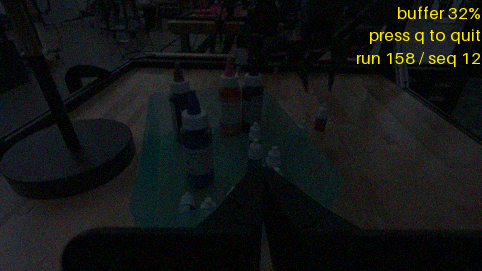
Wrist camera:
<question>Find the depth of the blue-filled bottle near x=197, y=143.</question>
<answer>25.7cm</answer>
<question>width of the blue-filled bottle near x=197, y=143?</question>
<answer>3.3cm</answer>
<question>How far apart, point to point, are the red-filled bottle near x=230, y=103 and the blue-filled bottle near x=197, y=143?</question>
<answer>13.3cm</answer>
